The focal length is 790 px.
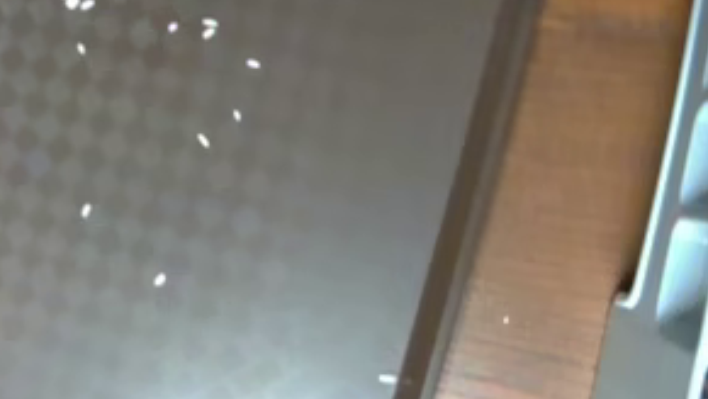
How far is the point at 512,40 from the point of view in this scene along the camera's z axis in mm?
334

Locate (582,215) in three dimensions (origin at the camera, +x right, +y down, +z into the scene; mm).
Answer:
(94, 6, 335)

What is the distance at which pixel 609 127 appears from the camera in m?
0.332

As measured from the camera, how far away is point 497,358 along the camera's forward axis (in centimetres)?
34.1

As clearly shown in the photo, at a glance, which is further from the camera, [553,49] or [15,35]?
[15,35]

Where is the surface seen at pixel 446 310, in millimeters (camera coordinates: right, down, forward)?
(38, 46, 341)

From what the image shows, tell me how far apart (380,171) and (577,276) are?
92 millimetres

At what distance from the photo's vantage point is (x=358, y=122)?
34.3 centimetres

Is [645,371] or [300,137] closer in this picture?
[645,371]

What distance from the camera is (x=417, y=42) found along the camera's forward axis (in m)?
0.339

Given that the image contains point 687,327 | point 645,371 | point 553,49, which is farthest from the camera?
point 553,49

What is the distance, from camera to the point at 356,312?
1.135 ft

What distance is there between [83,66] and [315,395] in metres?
0.184

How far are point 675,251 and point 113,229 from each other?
23.5cm

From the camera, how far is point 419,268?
34.2 cm

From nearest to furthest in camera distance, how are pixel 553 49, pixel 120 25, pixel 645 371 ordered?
pixel 645 371
pixel 553 49
pixel 120 25

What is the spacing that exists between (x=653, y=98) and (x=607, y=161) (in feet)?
0.104

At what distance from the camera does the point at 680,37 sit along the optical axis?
328 millimetres

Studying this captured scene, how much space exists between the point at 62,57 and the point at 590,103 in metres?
0.239

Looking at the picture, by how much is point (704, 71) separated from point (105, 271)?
10.28 inches

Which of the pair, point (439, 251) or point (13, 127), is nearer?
point (439, 251)

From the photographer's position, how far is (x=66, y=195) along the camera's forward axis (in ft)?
1.192

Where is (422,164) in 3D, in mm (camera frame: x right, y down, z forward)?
(28, -15, 340)
